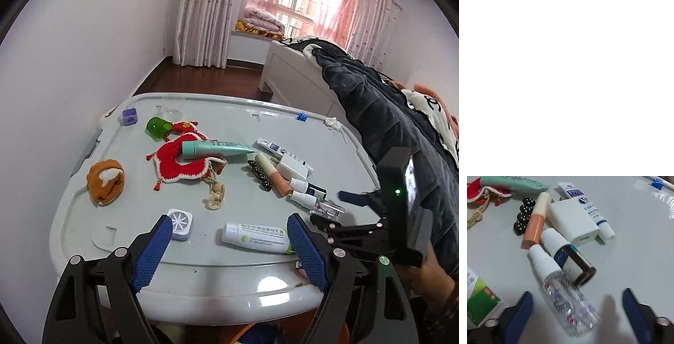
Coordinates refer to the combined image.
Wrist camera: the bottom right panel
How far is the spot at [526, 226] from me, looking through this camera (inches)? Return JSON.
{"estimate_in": 6.5}

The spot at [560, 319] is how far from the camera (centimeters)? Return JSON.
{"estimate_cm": 12.2}

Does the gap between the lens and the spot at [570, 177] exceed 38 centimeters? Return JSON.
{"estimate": false}

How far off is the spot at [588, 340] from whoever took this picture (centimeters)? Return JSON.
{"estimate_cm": 11.3}

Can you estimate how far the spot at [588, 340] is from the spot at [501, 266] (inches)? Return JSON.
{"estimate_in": 4.3}

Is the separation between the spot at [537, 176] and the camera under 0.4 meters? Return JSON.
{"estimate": true}

